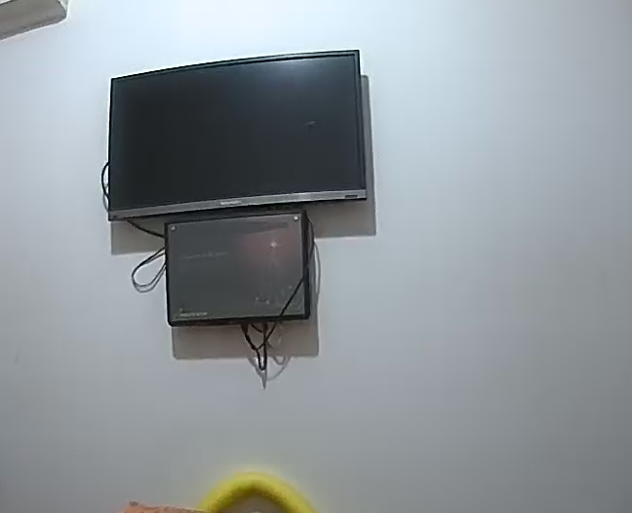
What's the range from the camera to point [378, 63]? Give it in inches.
67.3 in.

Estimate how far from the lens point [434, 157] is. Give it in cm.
167.0 cm, roughly.

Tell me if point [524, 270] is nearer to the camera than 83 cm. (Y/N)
N

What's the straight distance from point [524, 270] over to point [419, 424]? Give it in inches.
My estimate is 20.6 in.

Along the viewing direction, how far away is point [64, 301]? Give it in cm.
Approximately 170.5 cm.

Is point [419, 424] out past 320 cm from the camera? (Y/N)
N

